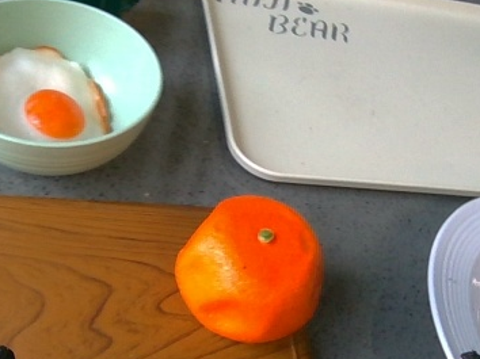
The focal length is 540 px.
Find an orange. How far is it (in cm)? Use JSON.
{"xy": [250, 268], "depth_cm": 24.4}
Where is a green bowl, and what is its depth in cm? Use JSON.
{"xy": [92, 38], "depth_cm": 35.8}
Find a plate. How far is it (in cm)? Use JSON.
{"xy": [349, 79], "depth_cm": 45.4}
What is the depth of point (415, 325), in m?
0.328
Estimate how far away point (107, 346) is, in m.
0.266
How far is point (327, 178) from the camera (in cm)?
36.5
